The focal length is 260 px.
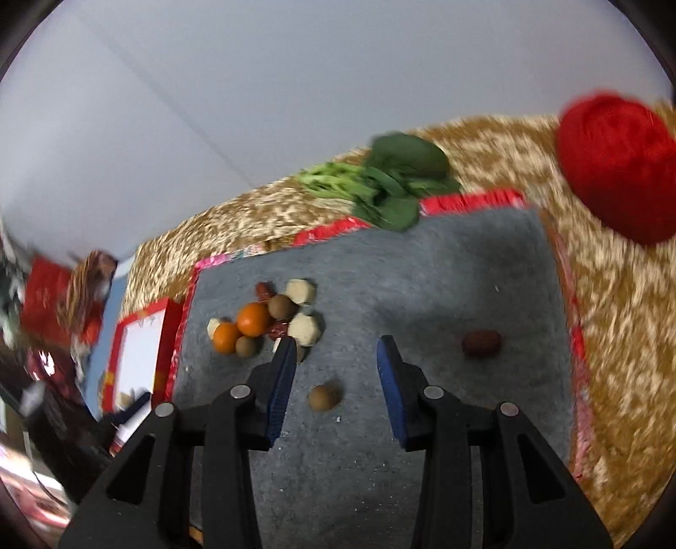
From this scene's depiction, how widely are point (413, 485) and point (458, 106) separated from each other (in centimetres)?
37.2

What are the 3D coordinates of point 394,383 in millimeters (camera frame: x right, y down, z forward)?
(21, 38, 86)

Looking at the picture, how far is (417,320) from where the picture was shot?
188 mm

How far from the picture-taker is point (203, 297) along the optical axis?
0.312 m

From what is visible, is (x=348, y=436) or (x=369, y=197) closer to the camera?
(x=348, y=436)

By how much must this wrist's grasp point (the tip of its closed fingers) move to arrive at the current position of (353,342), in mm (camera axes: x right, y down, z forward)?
(14, 15, 78)

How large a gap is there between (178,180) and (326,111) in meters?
0.284

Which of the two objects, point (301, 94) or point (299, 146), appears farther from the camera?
point (299, 146)

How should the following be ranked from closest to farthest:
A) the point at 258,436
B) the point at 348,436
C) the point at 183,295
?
the point at 258,436 < the point at 348,436 < the point at 183,295

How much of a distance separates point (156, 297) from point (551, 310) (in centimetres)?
55.3

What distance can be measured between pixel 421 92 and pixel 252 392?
0.319 meters

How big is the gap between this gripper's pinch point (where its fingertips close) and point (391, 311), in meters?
0.084

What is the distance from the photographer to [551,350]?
0.408 feet

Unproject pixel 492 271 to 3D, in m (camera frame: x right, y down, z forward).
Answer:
(0.117, -0.005, 0.171)

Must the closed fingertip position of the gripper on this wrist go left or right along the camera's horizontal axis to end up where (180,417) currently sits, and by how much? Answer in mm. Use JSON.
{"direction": "left", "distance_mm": 52}

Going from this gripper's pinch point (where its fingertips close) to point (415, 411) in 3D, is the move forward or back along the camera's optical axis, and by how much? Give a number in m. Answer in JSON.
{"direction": "back", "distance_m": 0.058}

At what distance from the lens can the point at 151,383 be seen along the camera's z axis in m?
0.307

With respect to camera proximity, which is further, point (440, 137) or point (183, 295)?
point (183, 295)

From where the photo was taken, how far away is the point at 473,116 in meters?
0.240

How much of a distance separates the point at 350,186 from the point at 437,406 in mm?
222

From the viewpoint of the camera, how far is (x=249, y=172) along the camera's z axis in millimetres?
360

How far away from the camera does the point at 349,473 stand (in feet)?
0.500

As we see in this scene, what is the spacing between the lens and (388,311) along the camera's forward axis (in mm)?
202

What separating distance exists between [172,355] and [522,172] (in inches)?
18.63

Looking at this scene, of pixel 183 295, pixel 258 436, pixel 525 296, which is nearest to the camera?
pixel 258 436

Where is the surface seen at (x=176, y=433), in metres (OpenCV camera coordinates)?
(-0.048, 0.047, 0.058)

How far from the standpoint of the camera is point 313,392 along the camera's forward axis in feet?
0.610
